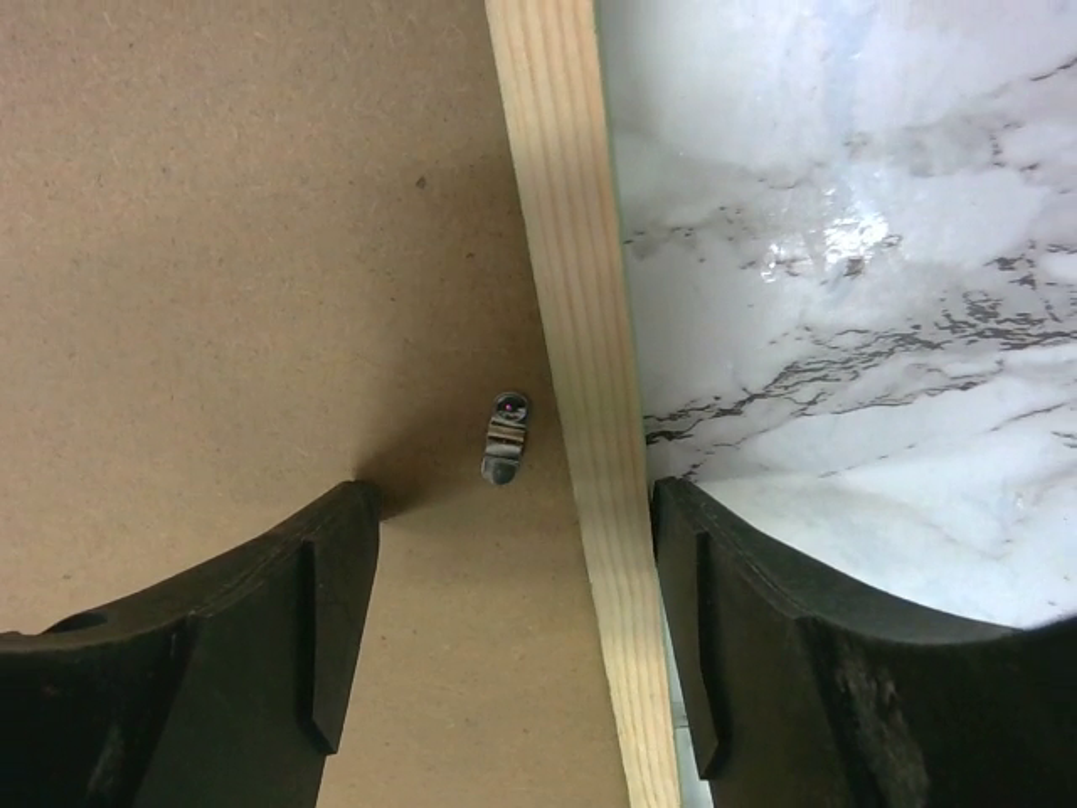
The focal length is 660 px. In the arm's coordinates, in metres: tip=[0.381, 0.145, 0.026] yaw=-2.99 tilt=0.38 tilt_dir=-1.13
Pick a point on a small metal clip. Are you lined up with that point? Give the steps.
Small metal clip: pixel (507, 433)
Where the gripper would land: (520, 475)
Error right in the picture ≈ -0.002 m
Error up in the picture ≈ 0.011 m
Picture right, in the arm's axes = (cos(yaw), sin(yaw)) = (cos(-2.99), sin(-2.99)) = (-0.989, -0.151)
Picture up, in the arm's axes = (-sin(yaw), cos(yaw)) = (0.151, -0.989)
Move = error right × picture right + error up × picture up = -0.002 × (-0.989, -0.151) + 0.011 × (0.151, -0.989) = (0.004, -0.011) m
Goal = tip + move = (0.381, 0.145) + (0.004, -0.011) = (0.385, 0.134) m
Length of the move = √(0.004² + (-0.011)²) = 0.012 m
Lined up (within 0.02 m)? 0.012 < 0.02, so yes
